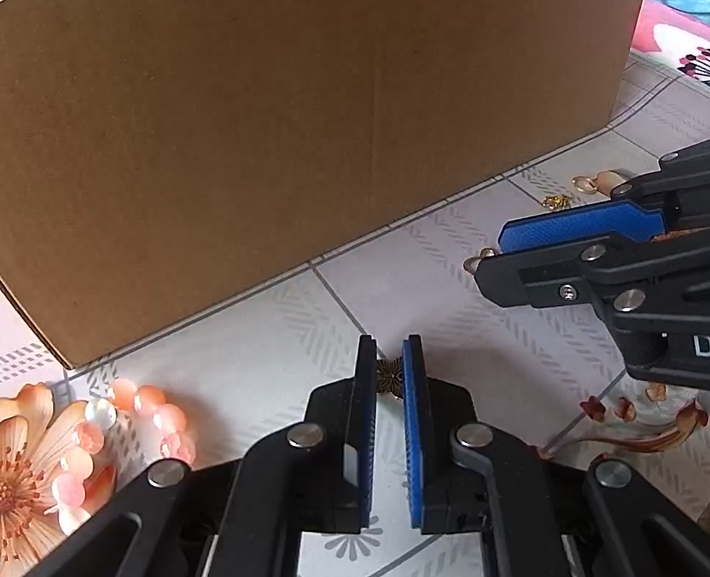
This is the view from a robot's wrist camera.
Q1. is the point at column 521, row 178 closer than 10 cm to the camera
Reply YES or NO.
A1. NO

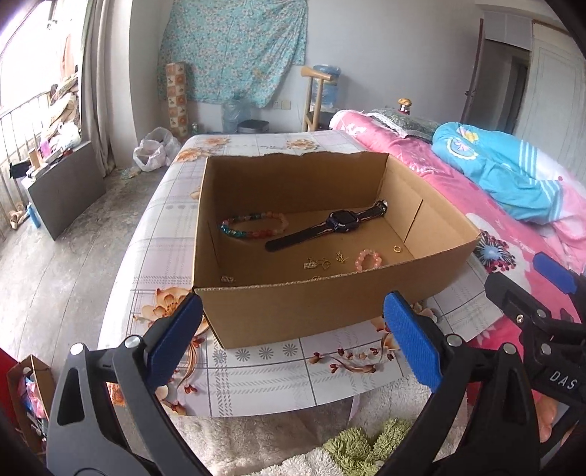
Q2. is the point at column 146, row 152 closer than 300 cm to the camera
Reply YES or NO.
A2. YES

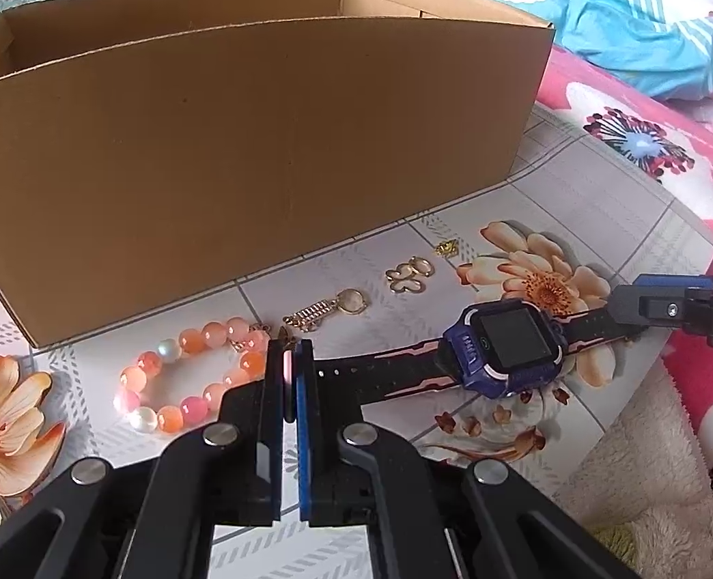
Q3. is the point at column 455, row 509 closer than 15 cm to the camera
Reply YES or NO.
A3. YES

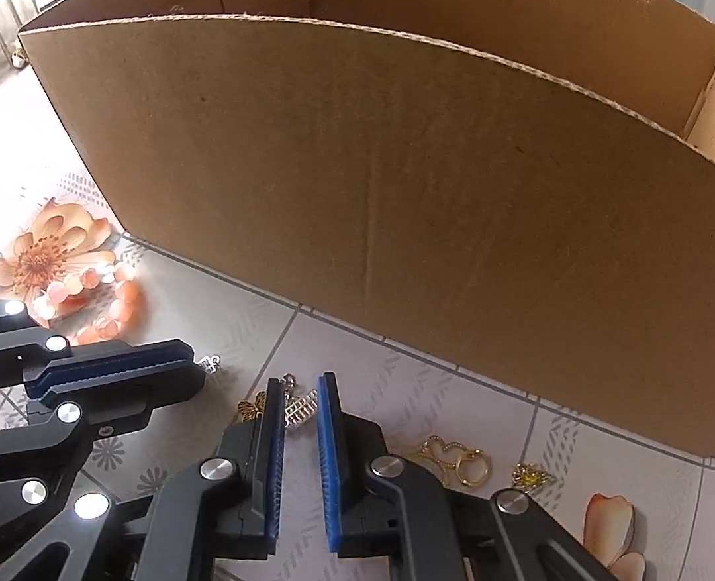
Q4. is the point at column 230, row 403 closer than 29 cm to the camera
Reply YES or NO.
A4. YES

